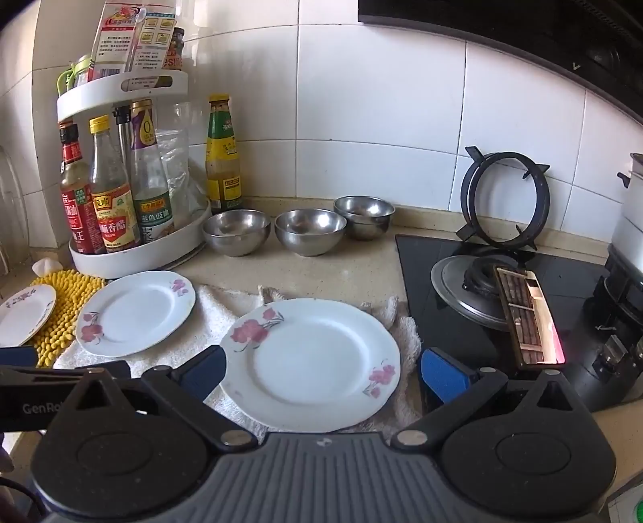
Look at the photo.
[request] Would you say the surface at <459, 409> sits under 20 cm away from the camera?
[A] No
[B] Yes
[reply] [B] Yes
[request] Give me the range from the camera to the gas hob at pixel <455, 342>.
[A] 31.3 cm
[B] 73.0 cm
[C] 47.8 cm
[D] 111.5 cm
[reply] [A] 31.3 cm
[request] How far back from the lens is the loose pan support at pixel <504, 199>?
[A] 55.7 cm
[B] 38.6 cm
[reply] [A] 55.7 cm
